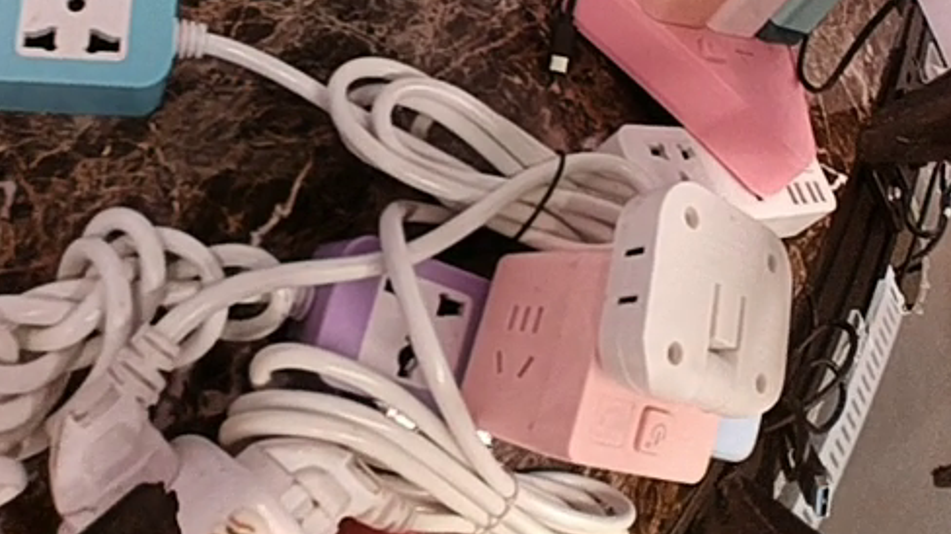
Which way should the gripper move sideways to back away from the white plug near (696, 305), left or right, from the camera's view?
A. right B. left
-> B
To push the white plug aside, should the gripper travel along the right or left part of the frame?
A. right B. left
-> A
